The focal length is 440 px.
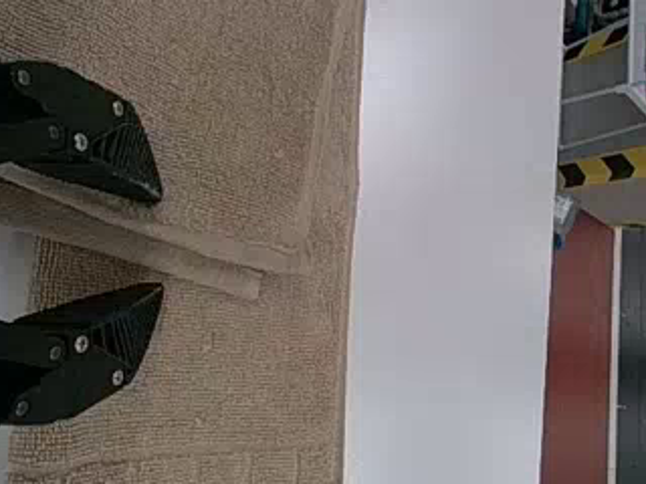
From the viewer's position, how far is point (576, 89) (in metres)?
2.12

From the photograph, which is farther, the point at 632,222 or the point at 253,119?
the point at 632,222

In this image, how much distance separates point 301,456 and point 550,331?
218.2cm

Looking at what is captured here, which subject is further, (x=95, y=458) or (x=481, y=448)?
(x=481, y=448)

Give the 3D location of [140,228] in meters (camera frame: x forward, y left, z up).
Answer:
(0.190, 0.080, 0.006)

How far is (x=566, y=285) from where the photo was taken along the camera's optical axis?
2.24 m

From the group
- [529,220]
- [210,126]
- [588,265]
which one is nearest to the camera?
[210,126]

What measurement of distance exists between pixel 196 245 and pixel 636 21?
203.7cm

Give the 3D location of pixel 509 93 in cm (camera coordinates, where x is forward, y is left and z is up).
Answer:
(41.7, -17.7, 14.1)

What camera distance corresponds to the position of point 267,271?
23.1cm

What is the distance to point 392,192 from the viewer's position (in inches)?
12.31

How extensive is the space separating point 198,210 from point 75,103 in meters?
0.08

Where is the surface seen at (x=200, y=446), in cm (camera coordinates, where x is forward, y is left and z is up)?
(20.6, 5.8, -9.7)

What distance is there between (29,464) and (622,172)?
2.27 meters

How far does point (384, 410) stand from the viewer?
296mm

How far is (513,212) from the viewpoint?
1.341 ft

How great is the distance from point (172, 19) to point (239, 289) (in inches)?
5.35

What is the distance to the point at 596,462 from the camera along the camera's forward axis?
7.576 ft

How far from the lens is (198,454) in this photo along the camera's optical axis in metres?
0.20

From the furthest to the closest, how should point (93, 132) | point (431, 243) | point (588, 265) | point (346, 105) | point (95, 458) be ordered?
1. point (588, 265)
2. point (431, 243)
3. point (346, 105)
4. point (95, 458)
5. point (93, 132)

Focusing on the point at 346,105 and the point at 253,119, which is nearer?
the point at 253,119

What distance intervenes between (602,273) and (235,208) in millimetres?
2808

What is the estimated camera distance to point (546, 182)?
17.59 inches
